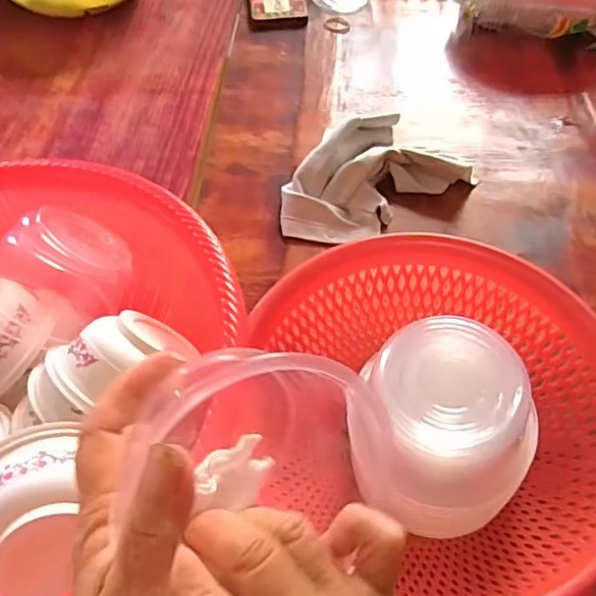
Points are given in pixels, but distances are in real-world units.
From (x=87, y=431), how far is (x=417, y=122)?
525 mm

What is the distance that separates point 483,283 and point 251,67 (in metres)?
0.438

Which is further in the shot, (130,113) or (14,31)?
(14,31)

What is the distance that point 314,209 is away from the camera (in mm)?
570

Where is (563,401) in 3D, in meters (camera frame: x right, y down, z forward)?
(0.192, 0.075, 0.426)

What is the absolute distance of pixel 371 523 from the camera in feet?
0.782

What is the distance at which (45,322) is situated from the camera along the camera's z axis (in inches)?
17.84

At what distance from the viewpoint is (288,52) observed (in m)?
0.744

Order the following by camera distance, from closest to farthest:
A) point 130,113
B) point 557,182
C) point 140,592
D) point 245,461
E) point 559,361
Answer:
point 140,592, point 245,461, point 559,361, point 557,182, point 130,113

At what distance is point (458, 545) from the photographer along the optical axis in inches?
16.00

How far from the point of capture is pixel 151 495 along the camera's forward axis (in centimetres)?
19.9

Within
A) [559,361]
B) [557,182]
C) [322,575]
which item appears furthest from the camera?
[557,182]

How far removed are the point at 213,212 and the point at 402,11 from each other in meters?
0.441

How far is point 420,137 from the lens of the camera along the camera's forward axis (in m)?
0.641

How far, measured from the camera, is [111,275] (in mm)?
473

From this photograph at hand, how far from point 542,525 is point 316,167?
0.361 metres

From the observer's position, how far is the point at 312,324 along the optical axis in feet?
1.517

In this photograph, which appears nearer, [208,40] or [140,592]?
[140,592]

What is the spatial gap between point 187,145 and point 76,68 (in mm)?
211

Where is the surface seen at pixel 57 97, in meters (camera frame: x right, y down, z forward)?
(-0.287, -0.240, 0.710)

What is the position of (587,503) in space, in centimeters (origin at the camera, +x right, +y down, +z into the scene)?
(18.1, 12.8, 37.1)

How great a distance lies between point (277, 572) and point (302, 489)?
0.628ft

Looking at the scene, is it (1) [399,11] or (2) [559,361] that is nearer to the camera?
(2) [559,361]
